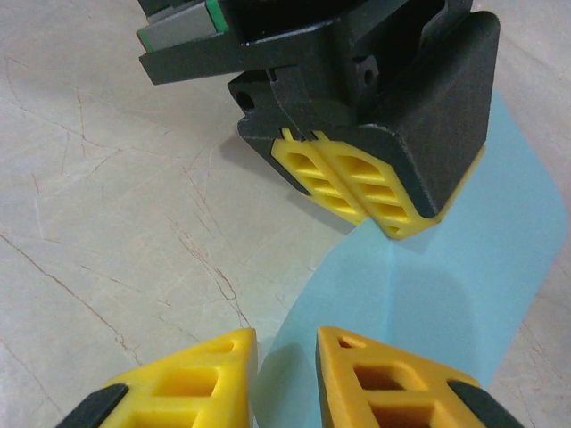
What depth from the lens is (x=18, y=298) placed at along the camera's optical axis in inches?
4.45

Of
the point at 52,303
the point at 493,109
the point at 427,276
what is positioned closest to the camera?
the point at 52,303

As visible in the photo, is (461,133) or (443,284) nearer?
(461,133)

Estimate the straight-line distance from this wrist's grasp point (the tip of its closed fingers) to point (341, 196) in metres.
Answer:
0.048

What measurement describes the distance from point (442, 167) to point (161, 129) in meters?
0.116

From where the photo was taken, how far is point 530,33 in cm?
28.7

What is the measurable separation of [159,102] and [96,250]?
71 mm

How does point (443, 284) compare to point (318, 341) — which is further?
point (443, 284)

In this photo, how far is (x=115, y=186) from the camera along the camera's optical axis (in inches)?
5.36

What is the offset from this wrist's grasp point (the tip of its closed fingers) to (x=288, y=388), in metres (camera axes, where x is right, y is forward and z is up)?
(0.001, 0.033, -0.027)

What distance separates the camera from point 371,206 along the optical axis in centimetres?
10.7

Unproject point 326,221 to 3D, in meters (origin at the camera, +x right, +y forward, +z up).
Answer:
(0.021, 0.159, -0.003)

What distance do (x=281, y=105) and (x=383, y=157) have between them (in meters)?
0.026

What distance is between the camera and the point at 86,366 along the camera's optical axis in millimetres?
112

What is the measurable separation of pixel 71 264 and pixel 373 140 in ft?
0.358

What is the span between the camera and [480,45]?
8.4 cm

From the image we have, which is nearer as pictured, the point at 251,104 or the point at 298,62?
the point at 298,62

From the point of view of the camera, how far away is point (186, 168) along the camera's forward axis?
148 millimetres

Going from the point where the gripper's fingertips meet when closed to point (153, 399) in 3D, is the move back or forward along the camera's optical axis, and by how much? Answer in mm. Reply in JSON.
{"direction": "back", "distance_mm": 33}

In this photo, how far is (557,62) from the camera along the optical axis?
0.922 feet

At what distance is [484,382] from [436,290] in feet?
0.144

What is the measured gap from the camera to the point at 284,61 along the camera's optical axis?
6.9 cm

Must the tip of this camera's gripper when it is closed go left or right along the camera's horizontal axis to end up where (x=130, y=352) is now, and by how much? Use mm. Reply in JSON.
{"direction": "left", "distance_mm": 52}

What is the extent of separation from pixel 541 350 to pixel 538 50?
0.242 metres

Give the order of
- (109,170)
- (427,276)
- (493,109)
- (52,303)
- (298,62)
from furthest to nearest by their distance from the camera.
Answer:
1. (493,109)
2. (427,276)
3. (109,170)
4. (52,303)
5. (298,62)

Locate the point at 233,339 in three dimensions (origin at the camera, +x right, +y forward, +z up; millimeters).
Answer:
(-11, 83, -30)

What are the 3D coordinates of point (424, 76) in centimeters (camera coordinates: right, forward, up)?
(3.2, 7.7, 3.1)
